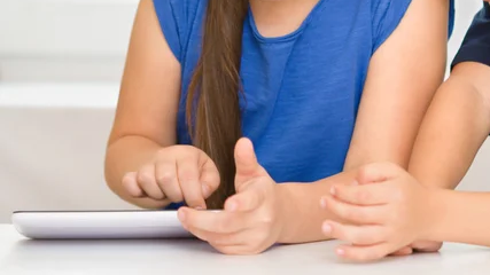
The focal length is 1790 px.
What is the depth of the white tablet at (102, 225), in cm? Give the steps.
Edge pixels: (12, 223), (181, 223)
Real size ≈ 14.0 cm
Apparent size = 181 − 12 = 169 px
Depth = focal length × real size / apparent size = 1790 × 14.0 / 169 = 148.3 cm
